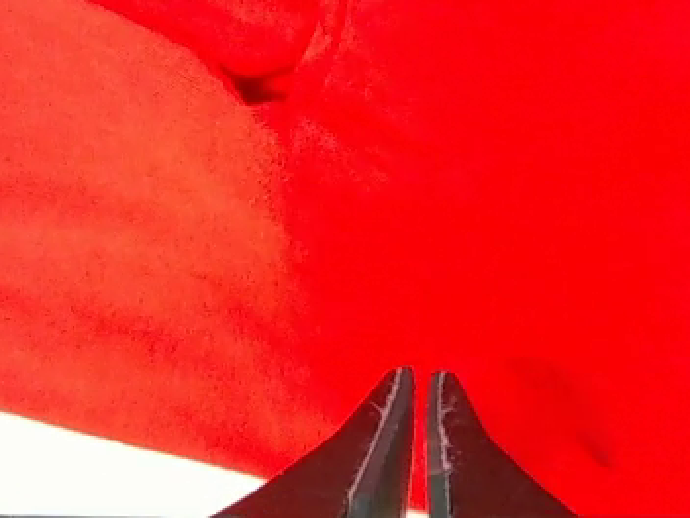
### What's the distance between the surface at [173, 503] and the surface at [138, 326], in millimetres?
54 mm.

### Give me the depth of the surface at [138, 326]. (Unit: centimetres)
21.8 cm.

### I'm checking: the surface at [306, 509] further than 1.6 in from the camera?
Yes.

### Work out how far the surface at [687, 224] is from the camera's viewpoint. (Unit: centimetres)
16.5 cm.

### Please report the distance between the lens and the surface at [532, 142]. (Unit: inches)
6.7 in.

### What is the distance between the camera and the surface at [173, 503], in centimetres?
22.9 cm.

